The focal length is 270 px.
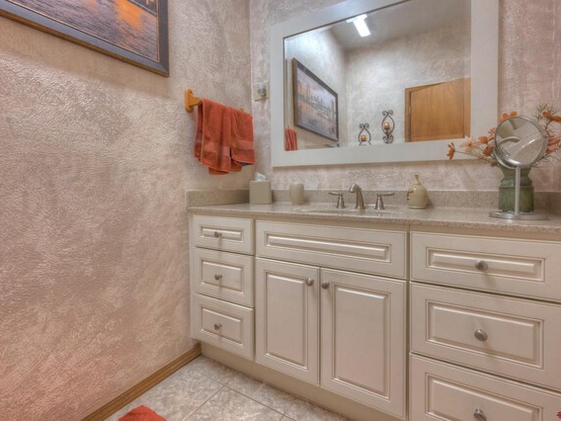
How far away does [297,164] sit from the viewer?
173 cm

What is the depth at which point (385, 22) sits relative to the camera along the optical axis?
144 centimetres

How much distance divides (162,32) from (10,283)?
1207 mm

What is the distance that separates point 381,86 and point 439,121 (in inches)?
14.1

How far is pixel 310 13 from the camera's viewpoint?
1.65m

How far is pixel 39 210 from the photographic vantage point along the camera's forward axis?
974 millimetres

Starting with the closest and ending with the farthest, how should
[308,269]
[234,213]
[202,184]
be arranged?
[308,269] < [234,213] < [202,184]

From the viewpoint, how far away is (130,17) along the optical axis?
3.97ft

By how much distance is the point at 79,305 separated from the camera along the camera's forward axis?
1086mm

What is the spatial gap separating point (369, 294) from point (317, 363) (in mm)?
379

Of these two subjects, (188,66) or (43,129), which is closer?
(43,129)

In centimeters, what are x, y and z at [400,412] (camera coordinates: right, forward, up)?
(42, 94, -70)

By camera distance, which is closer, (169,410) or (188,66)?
(169,410)

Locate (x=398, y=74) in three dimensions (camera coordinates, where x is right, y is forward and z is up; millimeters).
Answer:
(623, 1413, 715)

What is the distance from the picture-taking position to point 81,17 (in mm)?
1053

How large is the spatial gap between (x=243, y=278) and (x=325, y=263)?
431mm

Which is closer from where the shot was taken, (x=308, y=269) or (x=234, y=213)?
(x=308, y=269)

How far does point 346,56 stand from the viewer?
156 centimetres

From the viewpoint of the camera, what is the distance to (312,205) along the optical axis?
1.65 m

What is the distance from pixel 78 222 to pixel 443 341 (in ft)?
4.49

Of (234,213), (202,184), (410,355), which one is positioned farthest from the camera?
(202,184)

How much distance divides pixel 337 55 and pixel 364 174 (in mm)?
722

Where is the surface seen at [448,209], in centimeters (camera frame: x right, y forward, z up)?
(80, 126, 1)
